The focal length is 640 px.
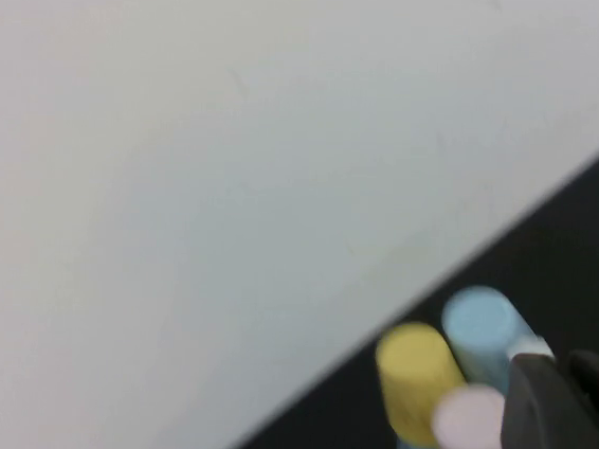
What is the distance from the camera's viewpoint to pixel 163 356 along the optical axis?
0.660 metres

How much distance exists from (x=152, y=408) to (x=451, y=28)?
499 mm

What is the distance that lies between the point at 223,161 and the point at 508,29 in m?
0.339

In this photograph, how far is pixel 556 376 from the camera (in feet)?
0.330

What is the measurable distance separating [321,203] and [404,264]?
0.511ft

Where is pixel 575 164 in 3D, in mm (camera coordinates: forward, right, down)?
(834, 357, -77)

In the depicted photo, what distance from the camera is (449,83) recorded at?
681 mm

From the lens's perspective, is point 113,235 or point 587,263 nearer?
point 113,235

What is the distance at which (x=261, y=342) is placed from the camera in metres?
0.715

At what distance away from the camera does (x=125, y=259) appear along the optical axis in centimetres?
59.5

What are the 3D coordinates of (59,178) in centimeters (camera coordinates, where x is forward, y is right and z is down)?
(53.6, -19.6, -3.8)

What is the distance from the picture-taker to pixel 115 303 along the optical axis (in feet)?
1.998

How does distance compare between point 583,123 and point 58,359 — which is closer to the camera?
point 58,359

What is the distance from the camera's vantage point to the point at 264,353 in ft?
2.375

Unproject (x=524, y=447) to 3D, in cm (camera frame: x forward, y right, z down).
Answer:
(10.3, 3.6, 3.6)

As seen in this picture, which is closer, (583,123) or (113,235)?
(113,235)

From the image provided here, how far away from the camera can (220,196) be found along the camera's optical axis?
613mm

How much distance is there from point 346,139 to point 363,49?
89mm

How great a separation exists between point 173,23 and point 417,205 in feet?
1.141

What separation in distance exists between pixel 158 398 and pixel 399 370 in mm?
283

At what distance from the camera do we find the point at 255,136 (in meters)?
0.602
